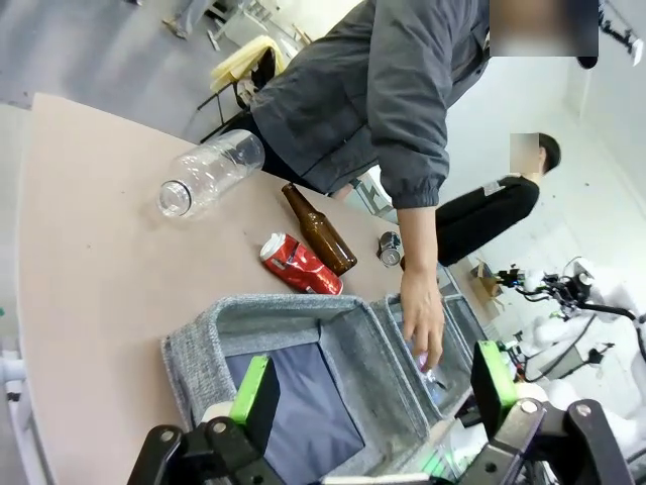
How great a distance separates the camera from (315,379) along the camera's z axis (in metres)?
0.451

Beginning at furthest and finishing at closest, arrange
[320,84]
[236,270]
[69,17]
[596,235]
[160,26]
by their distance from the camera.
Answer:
[596,235] > [160,26] > [69,17] > [320,84] > [236,270]

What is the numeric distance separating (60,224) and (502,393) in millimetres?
364

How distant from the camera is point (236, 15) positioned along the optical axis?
3.923m

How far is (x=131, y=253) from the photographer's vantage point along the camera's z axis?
33.6 cm

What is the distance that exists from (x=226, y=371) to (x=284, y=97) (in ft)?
2.002

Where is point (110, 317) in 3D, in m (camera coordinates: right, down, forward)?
(-0.195, 0.050, 0.281)

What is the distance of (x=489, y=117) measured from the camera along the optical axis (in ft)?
11.841

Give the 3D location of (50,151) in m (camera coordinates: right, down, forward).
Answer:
(-0.303, -0.119, 0.300)

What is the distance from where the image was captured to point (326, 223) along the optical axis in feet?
2.141

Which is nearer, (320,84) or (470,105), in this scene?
(320,84)

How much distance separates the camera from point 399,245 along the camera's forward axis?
104.6 cm

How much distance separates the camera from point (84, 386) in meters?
0.227

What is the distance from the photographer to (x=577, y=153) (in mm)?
3492

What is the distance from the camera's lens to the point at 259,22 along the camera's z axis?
406.3cm

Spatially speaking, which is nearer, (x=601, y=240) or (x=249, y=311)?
(x=249, y=311)

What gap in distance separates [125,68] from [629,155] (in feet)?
16.047

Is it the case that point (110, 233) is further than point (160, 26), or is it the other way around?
point (160, 26)

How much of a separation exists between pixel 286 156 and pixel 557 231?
375.9 cm

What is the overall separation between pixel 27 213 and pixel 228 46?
468.4 centimetres

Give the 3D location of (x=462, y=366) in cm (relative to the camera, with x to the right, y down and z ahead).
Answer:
(30.9, 24.5, 79.0)

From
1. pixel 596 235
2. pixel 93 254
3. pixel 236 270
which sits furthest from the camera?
pixel 596 235

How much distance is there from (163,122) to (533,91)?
3.807 m
